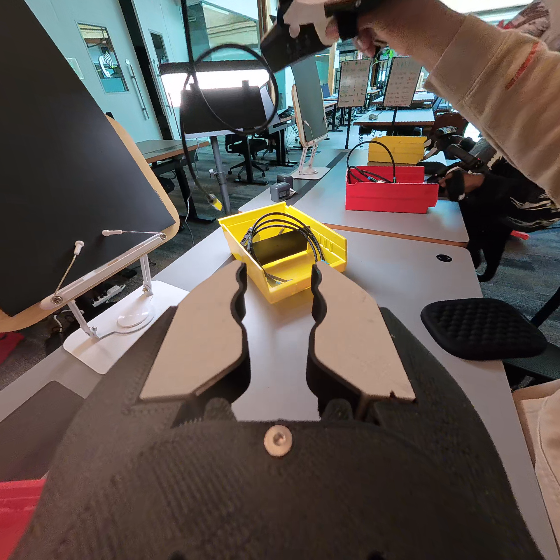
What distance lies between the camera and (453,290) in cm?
52.2

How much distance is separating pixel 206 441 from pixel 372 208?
0.91 metres

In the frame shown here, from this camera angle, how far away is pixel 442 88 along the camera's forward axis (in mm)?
310

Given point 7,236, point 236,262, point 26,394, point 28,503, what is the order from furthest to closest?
point 26,394 > point 7,236 > point 28,503 > point 236,262

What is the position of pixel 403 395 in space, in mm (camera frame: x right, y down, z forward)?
(33, 31, 63)

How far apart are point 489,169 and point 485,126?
0.64m

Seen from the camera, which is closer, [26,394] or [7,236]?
[7,236]

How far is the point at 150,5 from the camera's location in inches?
162.36

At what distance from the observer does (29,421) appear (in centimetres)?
35.7

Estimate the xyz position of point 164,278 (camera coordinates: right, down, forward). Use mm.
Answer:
(-306, -3, 620)

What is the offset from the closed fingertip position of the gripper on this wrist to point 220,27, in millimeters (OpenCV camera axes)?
(-1250, -5261, 4756)

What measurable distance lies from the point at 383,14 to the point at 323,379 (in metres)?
0.41

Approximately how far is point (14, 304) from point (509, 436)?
664 mm

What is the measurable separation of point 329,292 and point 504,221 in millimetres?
1041

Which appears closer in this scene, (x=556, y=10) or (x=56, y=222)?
(x=56, y=222)

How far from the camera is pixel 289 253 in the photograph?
645 millimetres

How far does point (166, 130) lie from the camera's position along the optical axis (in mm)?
4853

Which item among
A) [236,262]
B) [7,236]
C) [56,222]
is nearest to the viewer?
[236,262]

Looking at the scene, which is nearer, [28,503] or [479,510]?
[479,510]

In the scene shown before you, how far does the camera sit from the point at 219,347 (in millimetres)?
75

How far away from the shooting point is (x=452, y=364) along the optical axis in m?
0.39

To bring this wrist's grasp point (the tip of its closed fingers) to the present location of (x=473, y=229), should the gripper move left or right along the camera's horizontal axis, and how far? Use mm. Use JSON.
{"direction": "right", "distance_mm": 747}

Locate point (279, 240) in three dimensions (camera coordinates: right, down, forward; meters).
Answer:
(-0.002, -0.101, 0.603)

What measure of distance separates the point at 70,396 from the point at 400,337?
51.9 centimetres

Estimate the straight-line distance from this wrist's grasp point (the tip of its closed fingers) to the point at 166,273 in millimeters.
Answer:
582

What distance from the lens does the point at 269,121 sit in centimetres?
52.3

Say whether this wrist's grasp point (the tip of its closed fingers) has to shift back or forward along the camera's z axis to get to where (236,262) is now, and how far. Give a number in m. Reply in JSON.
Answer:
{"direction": "back", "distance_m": 0.022}
